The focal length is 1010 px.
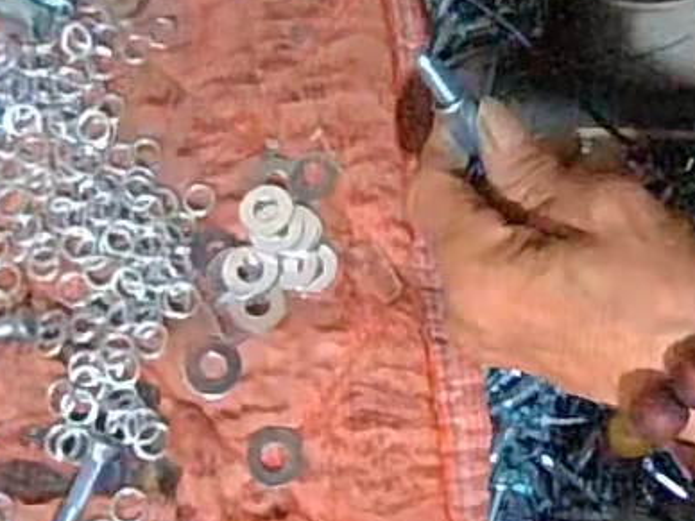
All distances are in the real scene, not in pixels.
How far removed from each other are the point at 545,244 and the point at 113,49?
0.673 feet

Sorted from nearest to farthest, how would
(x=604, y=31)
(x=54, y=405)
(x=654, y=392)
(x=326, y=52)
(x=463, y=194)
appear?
(x=654, y=392)
(x=463, y=194)
(x=54, y=405)
(x=326, y=52)
(x=604, y=31)

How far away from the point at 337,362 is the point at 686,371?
133 millimetres

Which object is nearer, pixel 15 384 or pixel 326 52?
pixel 15 384

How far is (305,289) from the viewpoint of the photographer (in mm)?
396

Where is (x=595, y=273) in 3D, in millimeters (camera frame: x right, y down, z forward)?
(78, 4, 317)

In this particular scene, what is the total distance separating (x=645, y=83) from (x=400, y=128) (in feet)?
1.16

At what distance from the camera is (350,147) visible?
41.1 centimetres

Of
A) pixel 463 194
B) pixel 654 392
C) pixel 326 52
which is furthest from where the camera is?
pixel 326 52

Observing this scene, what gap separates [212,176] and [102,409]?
101mm

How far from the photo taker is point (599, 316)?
0.31 m

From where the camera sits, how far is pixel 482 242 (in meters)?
0.33

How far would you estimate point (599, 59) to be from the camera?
0.70 metres

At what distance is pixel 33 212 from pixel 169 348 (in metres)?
0.08

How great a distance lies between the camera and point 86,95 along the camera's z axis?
1.359ft

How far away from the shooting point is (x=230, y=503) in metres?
0.37

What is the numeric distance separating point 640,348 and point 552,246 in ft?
0.14

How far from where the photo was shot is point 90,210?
400mm

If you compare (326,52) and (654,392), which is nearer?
(654,392)

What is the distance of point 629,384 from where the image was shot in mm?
316

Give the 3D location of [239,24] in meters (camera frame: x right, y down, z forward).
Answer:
(-0.045, -0.099, 0.426)

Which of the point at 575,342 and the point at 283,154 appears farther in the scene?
the point at 283,154

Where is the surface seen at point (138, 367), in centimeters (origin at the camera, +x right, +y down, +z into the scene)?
(-7.8, 4.0, 37.9)
